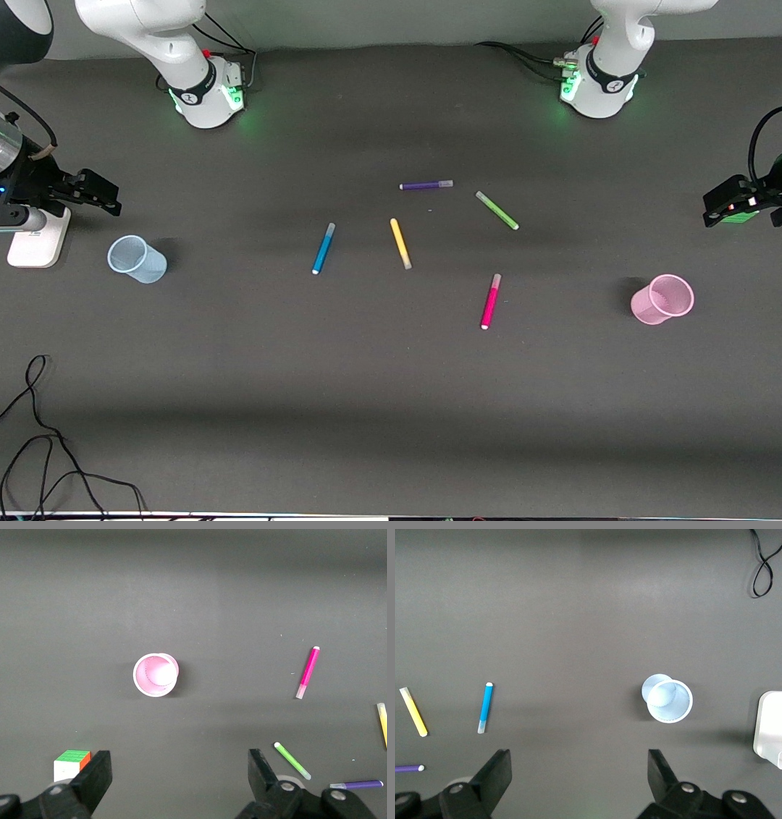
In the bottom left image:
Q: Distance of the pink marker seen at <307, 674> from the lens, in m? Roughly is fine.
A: I'd say 0.56 m.
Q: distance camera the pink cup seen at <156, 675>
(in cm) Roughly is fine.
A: Estimated at 57 cm.
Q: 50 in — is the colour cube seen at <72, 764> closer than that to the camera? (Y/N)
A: Y
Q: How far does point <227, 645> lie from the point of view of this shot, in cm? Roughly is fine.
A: Looks like 56 cm.
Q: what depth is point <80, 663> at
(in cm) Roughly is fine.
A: Depth: 57 cm.
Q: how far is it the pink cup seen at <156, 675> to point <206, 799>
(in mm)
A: That's roughly 355 mm.
